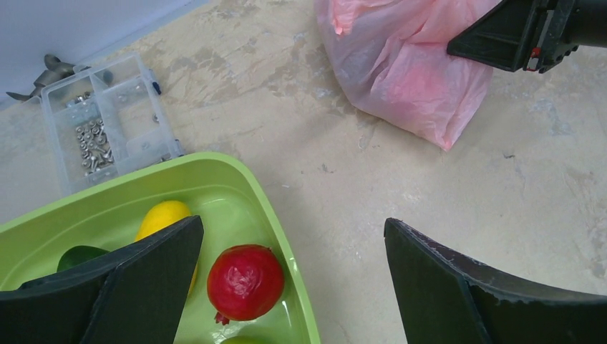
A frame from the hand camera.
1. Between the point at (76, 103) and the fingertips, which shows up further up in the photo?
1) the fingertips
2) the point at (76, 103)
2)
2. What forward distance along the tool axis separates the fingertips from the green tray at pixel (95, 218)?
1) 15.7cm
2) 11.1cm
2)
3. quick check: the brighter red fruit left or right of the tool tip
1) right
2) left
2)
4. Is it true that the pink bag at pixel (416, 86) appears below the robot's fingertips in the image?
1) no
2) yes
1)
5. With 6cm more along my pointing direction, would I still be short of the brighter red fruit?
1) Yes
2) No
2)
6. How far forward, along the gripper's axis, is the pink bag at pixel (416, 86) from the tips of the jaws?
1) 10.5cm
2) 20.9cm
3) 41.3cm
2)
